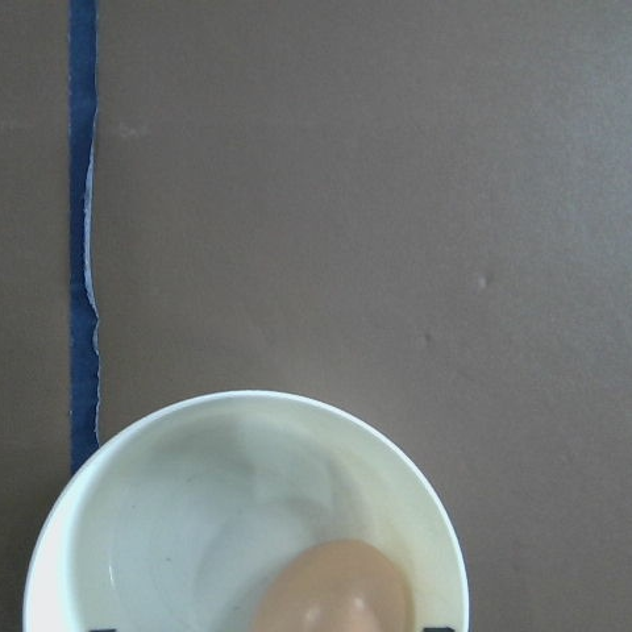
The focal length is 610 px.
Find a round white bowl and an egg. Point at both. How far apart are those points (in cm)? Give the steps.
Round white bowl: pixel (170, 532), depth ≈ 19.9 cm
Egg: pixel (340, 586), depth ≈ 19.5 cm
Offset across the image ≈ 5.7 cm
Depth offset = 19.9 − 19.5 = 0.4 cm
Total distance = √(offset across the image² + depth offset²) = √(5.7² + 0.4²) = 5.7 cm
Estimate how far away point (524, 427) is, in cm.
21.0
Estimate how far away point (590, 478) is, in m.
0.210
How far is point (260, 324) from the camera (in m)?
0.206
